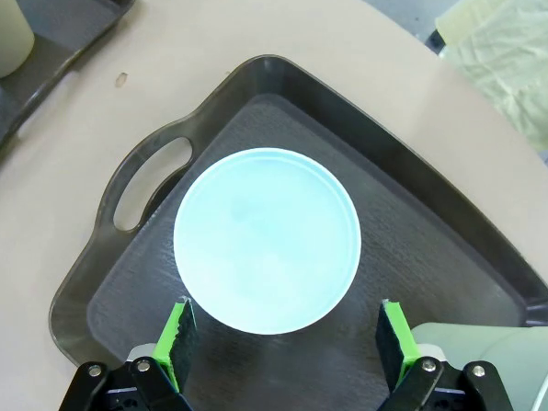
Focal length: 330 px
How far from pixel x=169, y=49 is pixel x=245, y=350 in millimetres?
263 mm
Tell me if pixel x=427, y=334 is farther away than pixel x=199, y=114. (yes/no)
no
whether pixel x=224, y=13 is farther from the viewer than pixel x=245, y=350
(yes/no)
yes
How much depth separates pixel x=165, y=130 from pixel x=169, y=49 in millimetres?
43 mm
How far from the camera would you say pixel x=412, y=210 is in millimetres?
265 mm
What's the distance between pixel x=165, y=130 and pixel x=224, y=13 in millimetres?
145 mm
